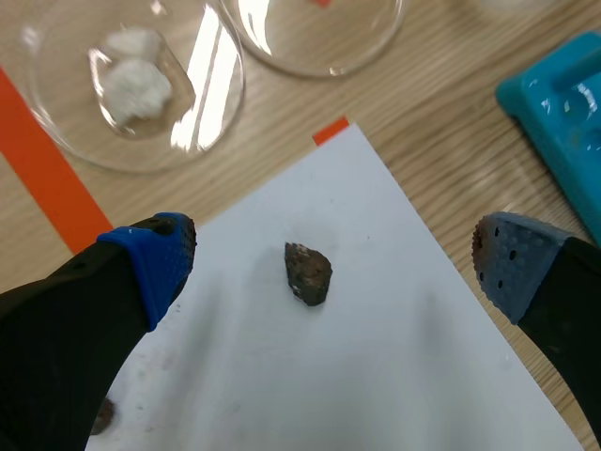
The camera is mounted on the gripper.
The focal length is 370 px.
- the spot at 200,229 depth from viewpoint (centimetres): 16
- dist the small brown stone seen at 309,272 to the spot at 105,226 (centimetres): 9
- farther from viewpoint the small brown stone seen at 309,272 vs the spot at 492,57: spot at 492,57
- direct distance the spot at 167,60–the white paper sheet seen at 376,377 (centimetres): 17
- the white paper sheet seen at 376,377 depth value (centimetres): 17
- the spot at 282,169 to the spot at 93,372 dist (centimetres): 12
